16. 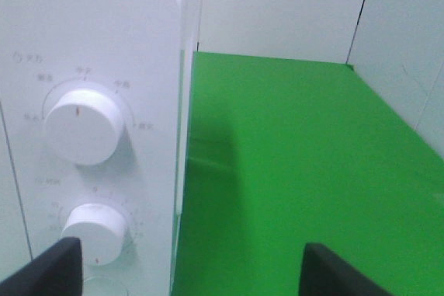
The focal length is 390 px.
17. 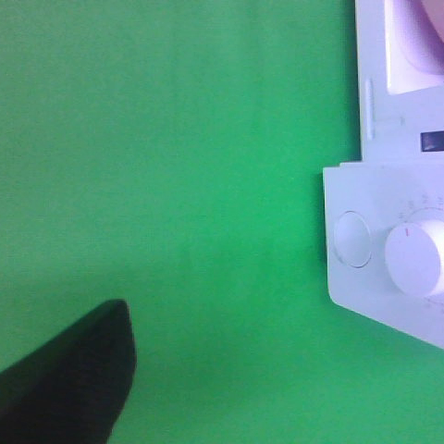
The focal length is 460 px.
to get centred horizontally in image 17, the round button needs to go left.
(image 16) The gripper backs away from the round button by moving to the right.
